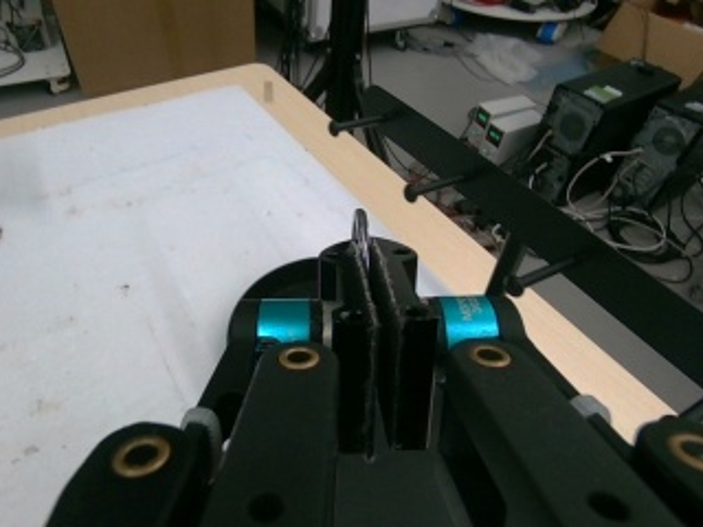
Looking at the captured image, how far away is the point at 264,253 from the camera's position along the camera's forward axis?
0.450 metres

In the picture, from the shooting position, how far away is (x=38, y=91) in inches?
73.23

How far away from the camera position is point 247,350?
0.084 m

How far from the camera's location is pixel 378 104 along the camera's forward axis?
0.281 m

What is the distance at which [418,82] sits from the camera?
2.319 meters

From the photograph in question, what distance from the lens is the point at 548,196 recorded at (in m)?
1.709

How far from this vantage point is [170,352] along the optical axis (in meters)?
0.364

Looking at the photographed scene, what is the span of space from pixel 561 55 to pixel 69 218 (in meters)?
2.829

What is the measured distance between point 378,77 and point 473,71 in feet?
1.647

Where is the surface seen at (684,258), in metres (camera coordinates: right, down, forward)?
(1.042, -0.017, 1.581)

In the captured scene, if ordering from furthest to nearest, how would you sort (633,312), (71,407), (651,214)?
(651,214)
(71,407)
(633,312)

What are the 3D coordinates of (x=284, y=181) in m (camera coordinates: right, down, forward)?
(-0.076, -0.092, 0.531)

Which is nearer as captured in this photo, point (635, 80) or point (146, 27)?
point (635, 80)

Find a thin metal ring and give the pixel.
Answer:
(359, 227)

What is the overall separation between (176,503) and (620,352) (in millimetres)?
1485

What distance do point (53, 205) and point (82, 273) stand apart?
112 millimetres

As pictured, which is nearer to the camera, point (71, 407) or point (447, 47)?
point (71, 407)

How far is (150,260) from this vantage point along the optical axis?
429 mm
